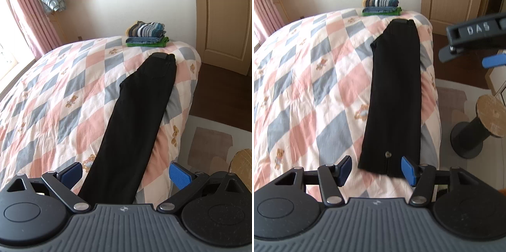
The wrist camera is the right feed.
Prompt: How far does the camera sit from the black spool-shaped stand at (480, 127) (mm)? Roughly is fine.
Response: 638mm

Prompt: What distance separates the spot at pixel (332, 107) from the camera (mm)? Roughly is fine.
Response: 484mm

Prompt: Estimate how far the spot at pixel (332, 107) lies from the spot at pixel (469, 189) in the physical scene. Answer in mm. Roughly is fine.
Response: 483mm

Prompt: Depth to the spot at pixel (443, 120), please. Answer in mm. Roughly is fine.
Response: 1021mm

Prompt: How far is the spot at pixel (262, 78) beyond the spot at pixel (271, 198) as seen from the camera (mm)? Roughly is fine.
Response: 609mm

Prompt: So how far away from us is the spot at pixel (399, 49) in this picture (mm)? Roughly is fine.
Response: 573mm

